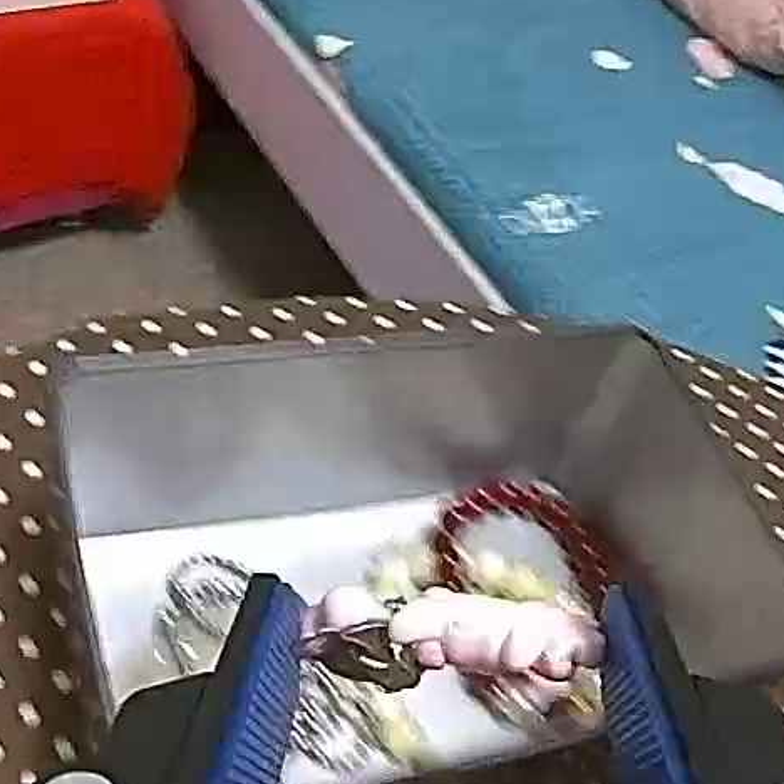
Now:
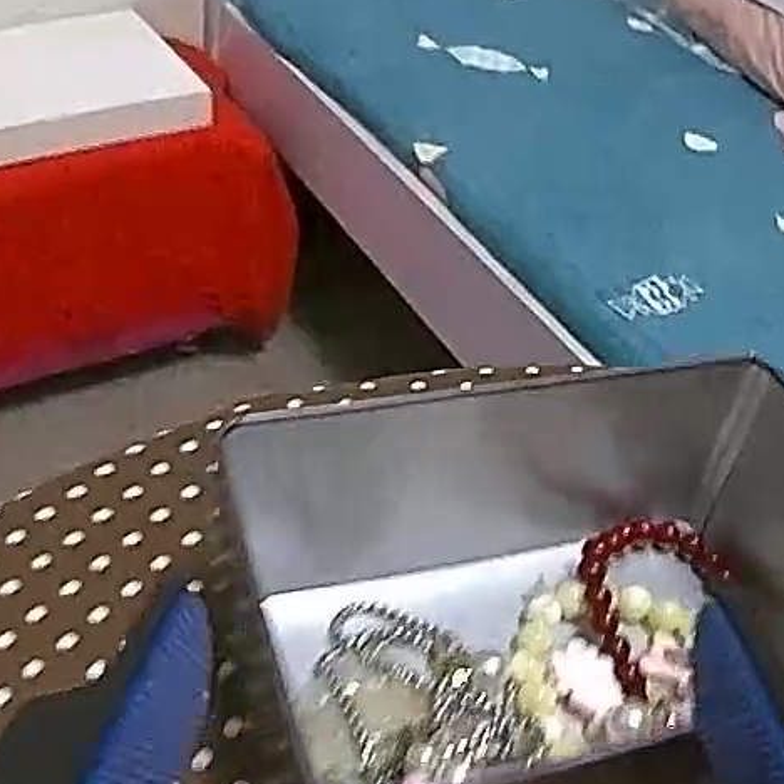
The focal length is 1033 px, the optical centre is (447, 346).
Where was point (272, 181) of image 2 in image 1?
[171, 62]
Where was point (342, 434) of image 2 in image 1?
[191, 381]
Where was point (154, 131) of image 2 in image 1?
[56, 2]
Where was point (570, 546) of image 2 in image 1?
[425, 504]
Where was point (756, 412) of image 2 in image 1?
[632, 384]
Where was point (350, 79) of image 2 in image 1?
out of view
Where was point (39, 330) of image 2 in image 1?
out of view
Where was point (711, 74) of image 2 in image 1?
out of view
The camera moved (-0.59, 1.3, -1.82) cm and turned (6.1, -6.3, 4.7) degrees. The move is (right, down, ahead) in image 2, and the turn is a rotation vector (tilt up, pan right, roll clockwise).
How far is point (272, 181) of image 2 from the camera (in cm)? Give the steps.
Match in image 1: (171, 62)
Lens distortion: too large to triangulate
Depth ≈ 124.9 cm
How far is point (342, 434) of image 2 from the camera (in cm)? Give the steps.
Match in image 1: (191, 381)
Lens distortion: small
Corrected for the turn = (191, 381) rotated by (-6.1, 6.3, -4.7) degrees = (315, 506)
Shift in y = 506 − 434 = 72 px
Pixels from centre = 506 − 346 = 160 px
Depth = (focal length × move down − pixels from centre × move ahead) / shift = (1033 × 1.3 − 160 × (-1.82)) / 72 = (1342.9 − (-291.2)) / 72 = 1634.1 / 72 = 22.7 cm
